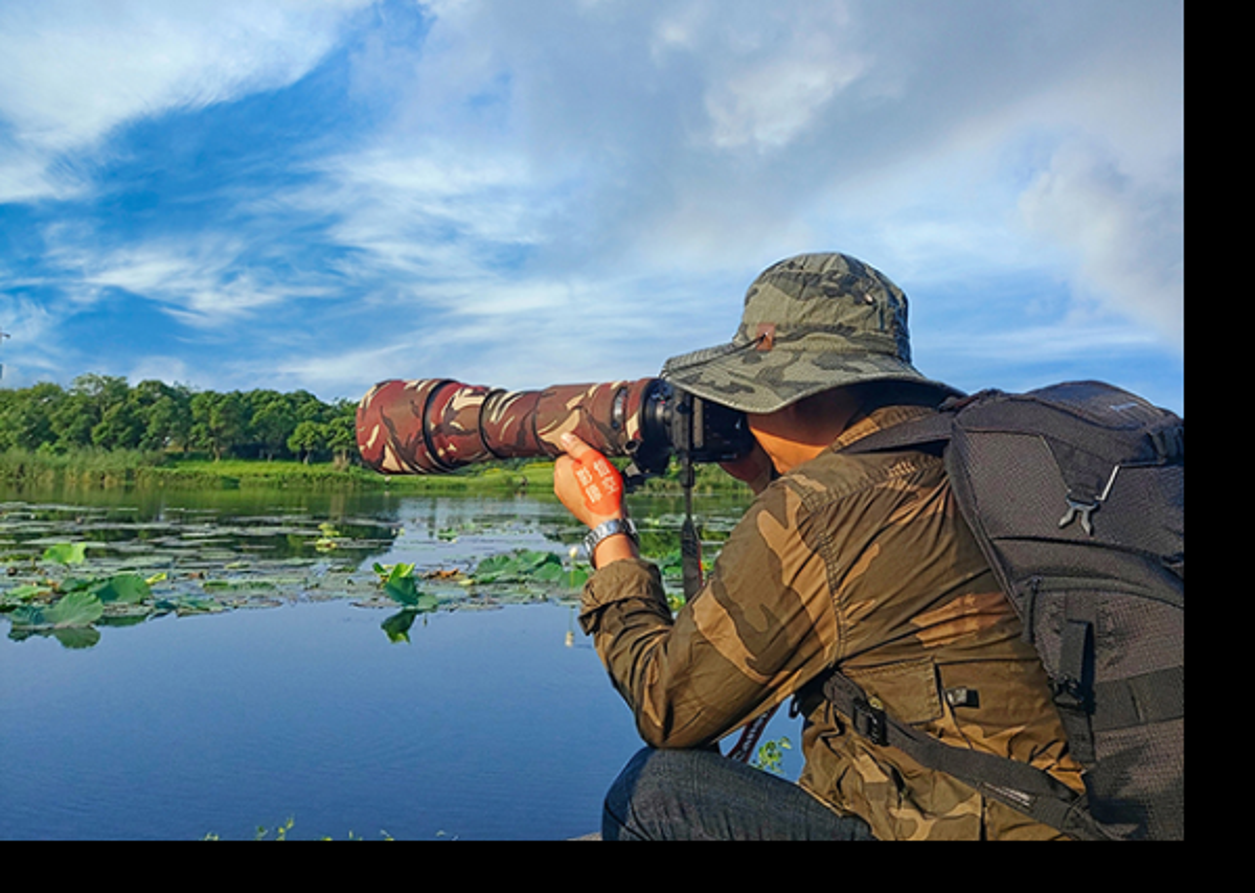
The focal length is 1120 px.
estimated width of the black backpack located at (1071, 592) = 33.1 cm
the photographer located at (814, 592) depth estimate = 112.3 cm
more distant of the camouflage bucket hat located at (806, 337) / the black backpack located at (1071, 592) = the camouflage bucket hat
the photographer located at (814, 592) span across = 43.1 cm
